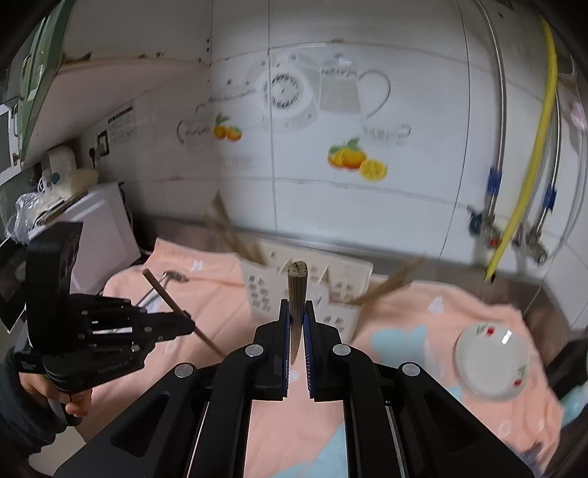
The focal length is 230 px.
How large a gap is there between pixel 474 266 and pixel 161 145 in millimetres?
731

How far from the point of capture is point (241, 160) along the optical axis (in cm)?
40.0

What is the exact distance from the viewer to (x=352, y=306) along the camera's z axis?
0.292m

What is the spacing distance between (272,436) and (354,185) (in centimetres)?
40.1

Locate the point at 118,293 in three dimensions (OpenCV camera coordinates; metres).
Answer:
(-0.413, 0.104, 0.410)

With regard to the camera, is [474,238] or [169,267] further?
[169,267]

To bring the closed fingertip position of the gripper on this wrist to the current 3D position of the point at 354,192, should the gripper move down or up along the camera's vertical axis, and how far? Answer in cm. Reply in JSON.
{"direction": "up", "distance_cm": 13.4}

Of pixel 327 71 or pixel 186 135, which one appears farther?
pixel 186 135

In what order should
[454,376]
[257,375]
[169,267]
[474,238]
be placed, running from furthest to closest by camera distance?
[169,267] > [474,238] > [454,376] > [257,375]

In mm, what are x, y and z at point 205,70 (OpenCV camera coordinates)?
(-170, -348, 312)

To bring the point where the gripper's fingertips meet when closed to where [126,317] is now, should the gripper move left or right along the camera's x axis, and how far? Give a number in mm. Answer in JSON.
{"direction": "left", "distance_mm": 157}

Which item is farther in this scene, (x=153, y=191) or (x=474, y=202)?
(x=153, y=191)

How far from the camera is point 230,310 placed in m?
0.424

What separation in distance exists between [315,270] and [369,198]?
0.152 m

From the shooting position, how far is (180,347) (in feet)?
1.118

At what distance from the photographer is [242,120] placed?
0.354 m

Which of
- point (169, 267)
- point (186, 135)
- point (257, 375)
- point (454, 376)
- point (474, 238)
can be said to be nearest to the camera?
point (257, 375)

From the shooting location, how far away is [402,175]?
32.0 centimetres

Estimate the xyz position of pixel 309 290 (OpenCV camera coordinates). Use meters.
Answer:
(0.021, 0.053, 0.296)

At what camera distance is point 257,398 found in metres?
0.064

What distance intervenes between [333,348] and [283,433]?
0.260 meters

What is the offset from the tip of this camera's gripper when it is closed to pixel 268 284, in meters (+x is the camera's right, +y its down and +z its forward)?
(-0.037, 0.013, 0.197)

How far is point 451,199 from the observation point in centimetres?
30.5

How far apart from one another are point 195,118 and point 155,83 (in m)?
0.174

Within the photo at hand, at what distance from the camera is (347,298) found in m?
0.353

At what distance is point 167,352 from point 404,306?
45.3 cm

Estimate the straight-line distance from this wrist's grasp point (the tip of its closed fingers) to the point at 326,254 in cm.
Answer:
21.5
